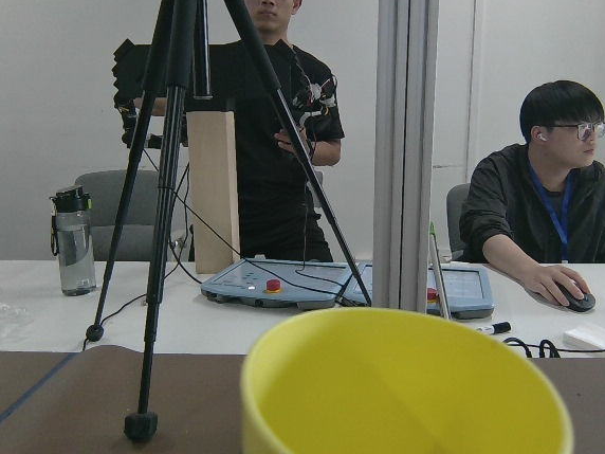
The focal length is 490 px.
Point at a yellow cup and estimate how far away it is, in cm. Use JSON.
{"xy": [355, 380], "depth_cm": 13.4}
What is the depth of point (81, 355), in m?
0.602
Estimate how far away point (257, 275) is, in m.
1.110
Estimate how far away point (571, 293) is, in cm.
100.1
